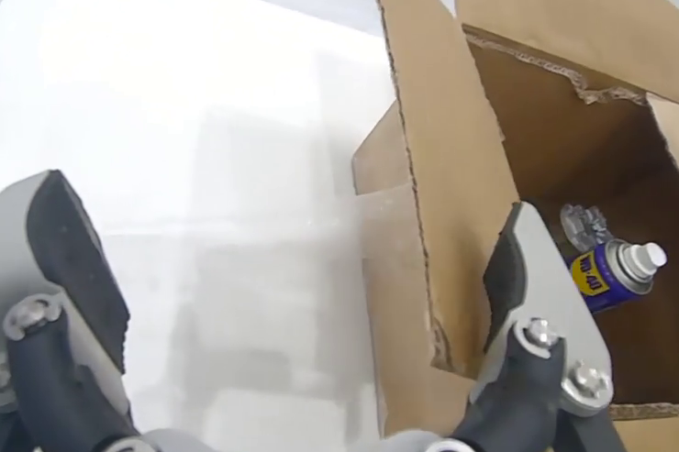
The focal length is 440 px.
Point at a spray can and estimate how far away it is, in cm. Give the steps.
Position in the image: (611, 273)
Endpoints: (610, 241), (631, 298)
Apparent size = √((631 − 610)² + (298 − 241)²) = 61 px
True size ≈ 4.2 cm
Depth = focal length × true size ÷ apparent size = 440 × 4.2 ÷ 61 = 30.3 cm
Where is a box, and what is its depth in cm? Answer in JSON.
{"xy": [566, 85], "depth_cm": 32.6}
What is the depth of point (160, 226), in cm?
31.3
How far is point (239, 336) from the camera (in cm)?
29.2
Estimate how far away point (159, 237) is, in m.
0.309
